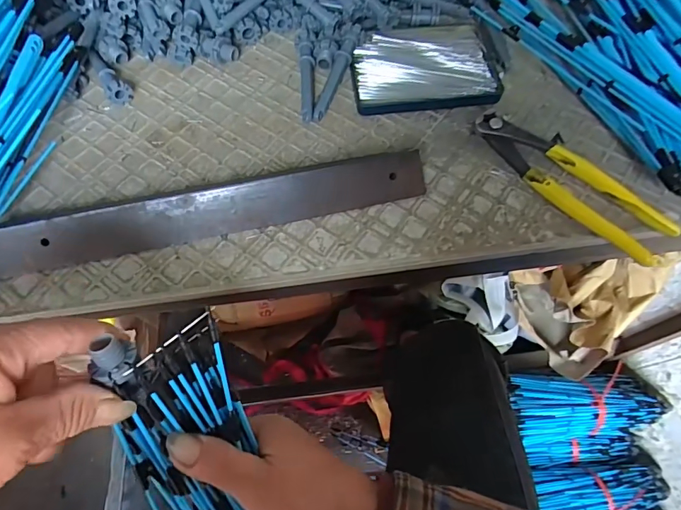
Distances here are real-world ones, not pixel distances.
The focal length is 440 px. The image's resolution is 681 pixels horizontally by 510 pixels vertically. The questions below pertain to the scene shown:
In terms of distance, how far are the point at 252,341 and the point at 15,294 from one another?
78.1 cm

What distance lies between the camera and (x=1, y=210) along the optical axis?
322mm

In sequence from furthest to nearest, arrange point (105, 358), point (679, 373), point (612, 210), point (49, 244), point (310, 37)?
1. point (679, 373)
2. point (310, 37)
3. point (612, 210)
4. point (49, 244)
5. point (105, 358)

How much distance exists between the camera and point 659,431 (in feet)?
2.906

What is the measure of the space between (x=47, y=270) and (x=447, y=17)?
16.09 inches

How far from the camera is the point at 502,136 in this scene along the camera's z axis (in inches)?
14.32

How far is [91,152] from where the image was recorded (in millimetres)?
357

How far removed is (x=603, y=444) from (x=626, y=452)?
5.0 centimetres

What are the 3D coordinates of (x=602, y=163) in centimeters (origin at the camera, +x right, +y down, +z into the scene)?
(21.4, -7.5, 36.9)

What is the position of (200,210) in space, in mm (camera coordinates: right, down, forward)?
(-103, -32, 317)

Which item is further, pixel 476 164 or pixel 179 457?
pixel 476 164

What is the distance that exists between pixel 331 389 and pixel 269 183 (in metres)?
0.731

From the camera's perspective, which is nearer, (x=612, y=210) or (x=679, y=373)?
(x=612, y=210)

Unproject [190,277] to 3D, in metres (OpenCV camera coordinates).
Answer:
(-0.108, 0.016, 0.312)

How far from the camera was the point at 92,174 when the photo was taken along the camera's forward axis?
349 millimetres

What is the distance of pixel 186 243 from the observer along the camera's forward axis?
1.061 feet

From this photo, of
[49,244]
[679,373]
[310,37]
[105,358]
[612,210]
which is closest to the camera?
[105,358]

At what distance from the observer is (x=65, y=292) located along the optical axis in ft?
0.995

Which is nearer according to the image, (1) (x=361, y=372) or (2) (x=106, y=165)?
(2) (x=106, y=165)

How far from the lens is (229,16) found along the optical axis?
392 mm

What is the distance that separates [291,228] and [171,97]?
0.174m

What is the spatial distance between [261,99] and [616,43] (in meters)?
0.313

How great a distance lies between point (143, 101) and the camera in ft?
1.263
